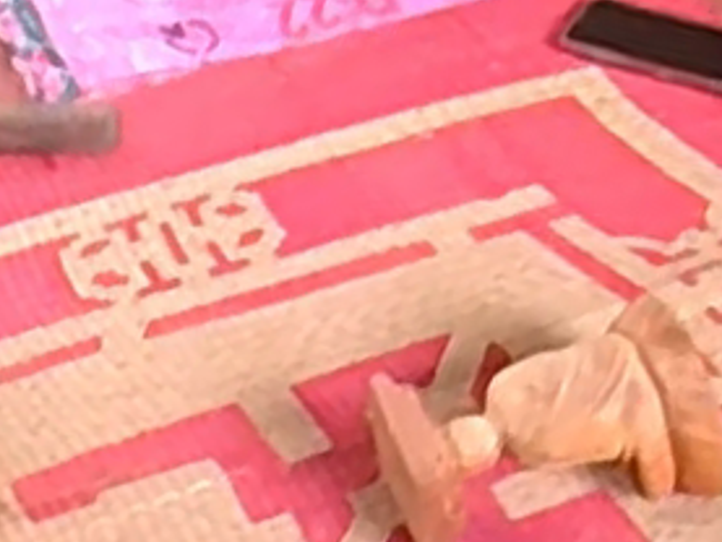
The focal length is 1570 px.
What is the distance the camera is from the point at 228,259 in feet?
3.371

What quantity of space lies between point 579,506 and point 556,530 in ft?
0.073

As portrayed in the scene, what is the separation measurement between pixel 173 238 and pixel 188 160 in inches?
3.43

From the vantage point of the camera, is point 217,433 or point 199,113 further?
point 199,113

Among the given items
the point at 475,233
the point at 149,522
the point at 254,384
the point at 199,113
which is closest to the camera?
the point at 149,522

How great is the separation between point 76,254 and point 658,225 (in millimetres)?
383

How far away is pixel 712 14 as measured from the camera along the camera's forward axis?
48.73 inches

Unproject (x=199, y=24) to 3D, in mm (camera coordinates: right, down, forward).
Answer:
(-129, -196, 1256)

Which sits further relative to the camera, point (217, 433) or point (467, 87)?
point (467, 87)

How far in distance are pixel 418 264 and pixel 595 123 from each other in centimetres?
19.5

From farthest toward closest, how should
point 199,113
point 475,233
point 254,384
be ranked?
point 199,113
point 475,233
point 254,384

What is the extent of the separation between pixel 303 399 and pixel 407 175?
0.728ft

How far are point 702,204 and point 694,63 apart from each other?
16.6 centimetres

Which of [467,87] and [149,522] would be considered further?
[467,87]

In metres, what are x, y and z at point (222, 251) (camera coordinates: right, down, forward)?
(-0.091, -0.013, 1.034)

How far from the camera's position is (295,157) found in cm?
110.7

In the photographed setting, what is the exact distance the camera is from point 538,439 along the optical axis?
0.820m

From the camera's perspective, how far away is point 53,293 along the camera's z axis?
1.007 metres

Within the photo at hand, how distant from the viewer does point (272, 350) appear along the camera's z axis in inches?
37.95

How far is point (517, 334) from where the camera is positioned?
971 millimetres

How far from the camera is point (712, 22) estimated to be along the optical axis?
123.3 cm

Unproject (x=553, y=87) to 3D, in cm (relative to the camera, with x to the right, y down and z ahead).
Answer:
(14.1, -13.5, 116.5)

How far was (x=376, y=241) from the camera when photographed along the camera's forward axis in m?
1.044
